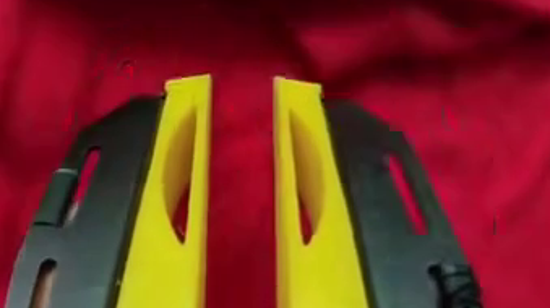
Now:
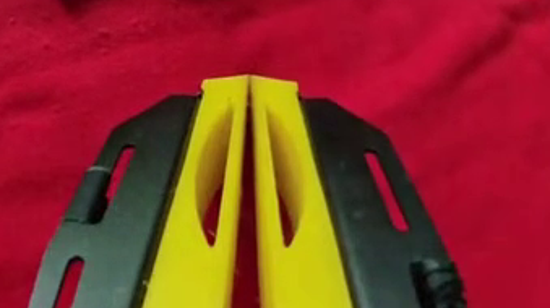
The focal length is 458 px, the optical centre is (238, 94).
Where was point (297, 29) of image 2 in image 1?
[461, 145]
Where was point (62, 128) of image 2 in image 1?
hidden
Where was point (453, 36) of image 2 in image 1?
[538, 151]
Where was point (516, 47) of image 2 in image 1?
out of view
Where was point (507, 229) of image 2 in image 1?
out of view
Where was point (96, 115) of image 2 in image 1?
hidden
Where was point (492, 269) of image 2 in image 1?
out of view
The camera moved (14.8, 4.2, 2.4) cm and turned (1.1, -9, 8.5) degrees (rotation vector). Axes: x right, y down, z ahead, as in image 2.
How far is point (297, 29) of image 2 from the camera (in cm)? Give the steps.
Match in image 1: (461, 145)
Lens distortion: too large to triangulate
Depth by eye ≈ 20.7 cm
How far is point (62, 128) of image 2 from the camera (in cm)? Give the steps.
Match in image 1: hidden, so can't triangulate
Depth by eye ≈ 16.4 cm
